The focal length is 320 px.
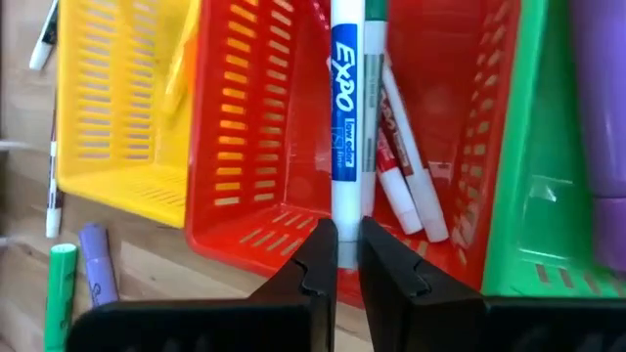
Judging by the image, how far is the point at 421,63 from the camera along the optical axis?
0.142 m

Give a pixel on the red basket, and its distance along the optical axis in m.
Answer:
(253, 147), 0.157 m

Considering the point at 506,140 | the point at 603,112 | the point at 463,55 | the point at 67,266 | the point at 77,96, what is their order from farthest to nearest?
the point at 67,266, the point at 77,96, the point at 463,55, the point at 603,112, the point at 506,140

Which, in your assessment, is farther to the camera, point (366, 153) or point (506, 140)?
point (366, 153)

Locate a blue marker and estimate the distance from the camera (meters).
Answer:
(344, 127), 0.097 meters

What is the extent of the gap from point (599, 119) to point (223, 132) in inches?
5.49

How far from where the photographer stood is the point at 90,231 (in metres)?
0.251

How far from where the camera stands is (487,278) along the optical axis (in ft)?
0.281

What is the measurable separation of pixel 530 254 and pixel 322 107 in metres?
0.113

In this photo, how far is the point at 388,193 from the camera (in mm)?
142

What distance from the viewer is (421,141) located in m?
0.143

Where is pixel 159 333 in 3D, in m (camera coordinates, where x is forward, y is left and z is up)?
(0.036, 0.018, -0.018)

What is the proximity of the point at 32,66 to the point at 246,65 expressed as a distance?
0.287 m

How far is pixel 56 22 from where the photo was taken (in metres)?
0.278

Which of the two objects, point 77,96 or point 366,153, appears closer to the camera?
point 366,153

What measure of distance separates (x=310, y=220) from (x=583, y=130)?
11.3 cm

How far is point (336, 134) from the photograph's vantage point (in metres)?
0.098

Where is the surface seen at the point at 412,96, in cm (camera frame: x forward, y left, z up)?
(14.4, -4.3, 3.6)

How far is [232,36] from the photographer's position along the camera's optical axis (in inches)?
5.38
